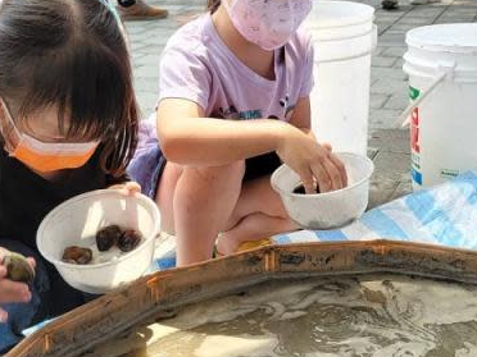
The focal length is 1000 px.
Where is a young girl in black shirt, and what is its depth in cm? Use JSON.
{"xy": [17, 158], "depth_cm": 133.8}
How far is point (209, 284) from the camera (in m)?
1.24
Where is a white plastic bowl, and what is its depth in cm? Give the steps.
Pixel: (83, 233)
Opposite edges: (39, 248), (159, 227)
Size in pixels = √((159 - 39)² + (248 - 227)²) = 122 px
Physical size ≈ 15.6 cm
Distance = focal length · physical size / size in pixels = 1000 · 15.6 / 122 = 127.9 cm
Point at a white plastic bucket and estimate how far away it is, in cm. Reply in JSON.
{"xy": [469, 96], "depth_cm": 193.2}
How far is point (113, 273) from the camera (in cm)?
117.5
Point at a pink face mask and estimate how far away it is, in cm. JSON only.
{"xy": [264, 15], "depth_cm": 148.1}
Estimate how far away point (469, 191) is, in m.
1.90
